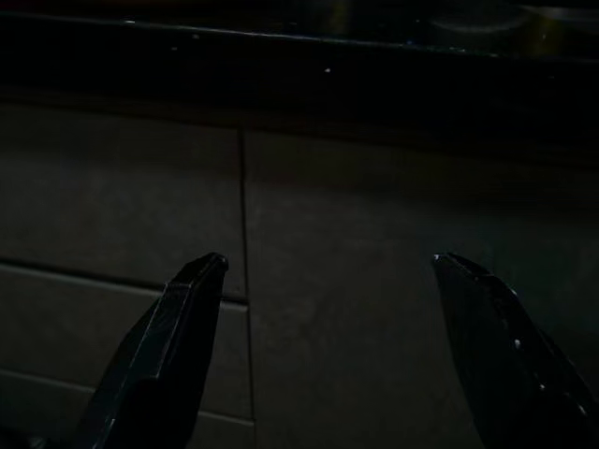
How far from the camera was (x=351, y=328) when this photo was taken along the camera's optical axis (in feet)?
1.189

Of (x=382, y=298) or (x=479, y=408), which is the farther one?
(x=382, y=298)

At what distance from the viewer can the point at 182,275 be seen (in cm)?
9.3

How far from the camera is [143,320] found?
77 mm

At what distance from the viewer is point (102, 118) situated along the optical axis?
0.283m

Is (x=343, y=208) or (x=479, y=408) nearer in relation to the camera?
(x=479, y=408)

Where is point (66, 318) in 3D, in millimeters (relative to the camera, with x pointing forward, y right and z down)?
(446, -277, 116)

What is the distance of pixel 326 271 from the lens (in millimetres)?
328

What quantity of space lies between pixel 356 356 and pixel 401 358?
0.145 feet

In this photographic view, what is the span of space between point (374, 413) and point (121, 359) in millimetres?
432

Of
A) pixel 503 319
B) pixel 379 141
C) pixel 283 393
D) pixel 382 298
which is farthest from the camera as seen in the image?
pixel 283 393

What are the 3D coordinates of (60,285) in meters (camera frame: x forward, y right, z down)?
(0.410, -0.262, 0.071)

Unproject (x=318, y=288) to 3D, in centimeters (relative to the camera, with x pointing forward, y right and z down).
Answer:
(34.0, 1.5, 6.1)

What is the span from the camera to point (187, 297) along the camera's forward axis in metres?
0.082

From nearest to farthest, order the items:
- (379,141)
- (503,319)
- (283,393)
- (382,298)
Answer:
(503,319) < (379,141) < (382,298) < (283,393)

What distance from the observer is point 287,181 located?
11.21 inches

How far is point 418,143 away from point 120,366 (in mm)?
223

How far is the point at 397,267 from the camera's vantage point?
1.017 ft

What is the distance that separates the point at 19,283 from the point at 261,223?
311 millimetres

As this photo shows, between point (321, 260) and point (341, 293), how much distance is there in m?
0.040

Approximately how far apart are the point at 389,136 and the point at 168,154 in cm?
16.5

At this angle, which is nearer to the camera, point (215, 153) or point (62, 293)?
point (215, 153)

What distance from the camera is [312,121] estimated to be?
25.3 cm
